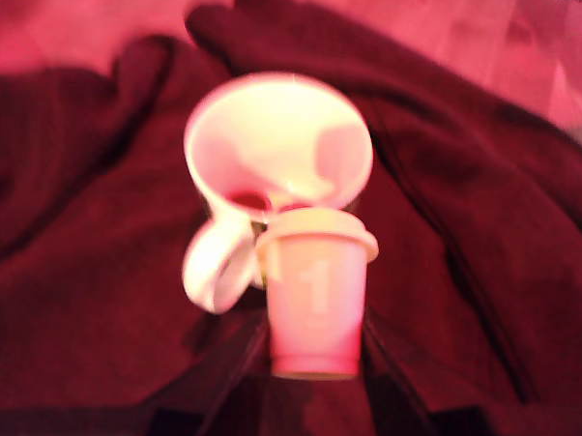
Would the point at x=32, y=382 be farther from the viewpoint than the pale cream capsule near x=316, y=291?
Yes.
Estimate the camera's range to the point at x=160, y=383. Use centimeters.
I'd estimate 20.9 cm.
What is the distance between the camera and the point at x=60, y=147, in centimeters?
Depth: 24.7 cm.
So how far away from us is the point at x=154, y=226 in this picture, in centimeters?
It's 24.3 cm away.
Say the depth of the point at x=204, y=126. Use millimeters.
201 mm from the camera.
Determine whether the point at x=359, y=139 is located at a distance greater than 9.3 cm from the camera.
Yes.
